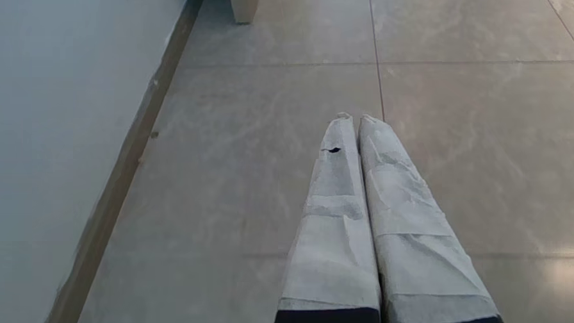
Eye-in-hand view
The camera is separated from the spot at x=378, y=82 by 1161 millimeters.
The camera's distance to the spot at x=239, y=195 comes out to 958 millimeters.
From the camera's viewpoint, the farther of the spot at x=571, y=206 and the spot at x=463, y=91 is the spot at x=463, y=91.
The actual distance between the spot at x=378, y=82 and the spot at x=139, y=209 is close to 699 millimeters.
